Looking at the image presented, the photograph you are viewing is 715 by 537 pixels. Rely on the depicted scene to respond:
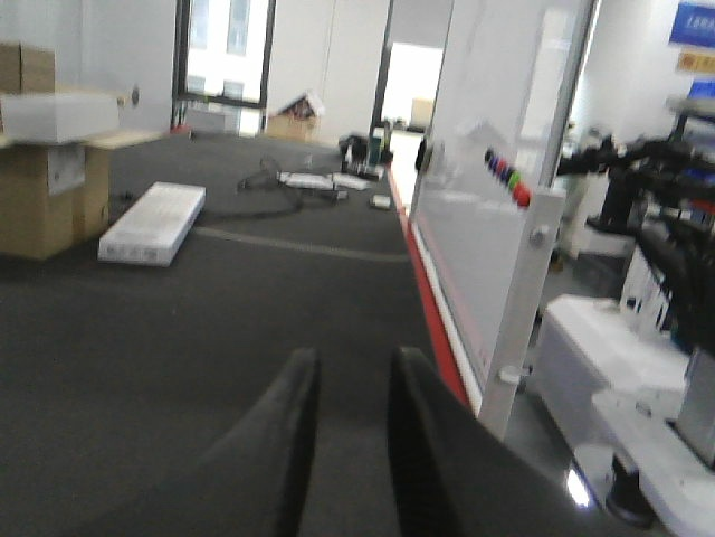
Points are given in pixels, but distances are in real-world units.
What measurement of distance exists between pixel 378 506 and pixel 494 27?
97.7cm

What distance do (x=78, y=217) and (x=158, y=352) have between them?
0.50 meters

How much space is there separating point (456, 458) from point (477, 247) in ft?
2.91

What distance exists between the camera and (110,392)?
0.72 metres

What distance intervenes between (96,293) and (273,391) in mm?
990

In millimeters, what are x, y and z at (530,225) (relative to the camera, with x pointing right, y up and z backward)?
(202, 31, -653)

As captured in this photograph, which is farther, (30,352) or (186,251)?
(186,251)

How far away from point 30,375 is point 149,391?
0.15 m

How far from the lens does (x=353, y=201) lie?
1.95 metres

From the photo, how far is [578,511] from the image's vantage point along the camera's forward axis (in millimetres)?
70

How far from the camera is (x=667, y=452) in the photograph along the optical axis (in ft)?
3.87

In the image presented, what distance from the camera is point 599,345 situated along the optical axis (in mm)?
1803

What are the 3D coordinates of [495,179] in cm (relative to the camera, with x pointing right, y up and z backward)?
(22.5, 11.8, -90.5)

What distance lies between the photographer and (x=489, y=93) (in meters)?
1.07

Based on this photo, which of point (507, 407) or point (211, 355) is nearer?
point (507, 407)

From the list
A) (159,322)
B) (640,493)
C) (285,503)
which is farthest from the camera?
(640,493)

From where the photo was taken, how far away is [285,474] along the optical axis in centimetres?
7.3

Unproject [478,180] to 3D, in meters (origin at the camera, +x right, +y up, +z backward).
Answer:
(0.224, 0.132, -1.027)

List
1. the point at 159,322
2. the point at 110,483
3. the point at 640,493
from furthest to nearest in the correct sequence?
the point at 640,493 → the point at 159,322 → the point at 110,483

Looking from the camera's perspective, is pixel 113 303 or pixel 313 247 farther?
pixel 313 247

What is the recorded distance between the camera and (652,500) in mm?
1074

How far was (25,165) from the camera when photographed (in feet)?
3.31

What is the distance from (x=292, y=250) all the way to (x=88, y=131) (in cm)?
51.0
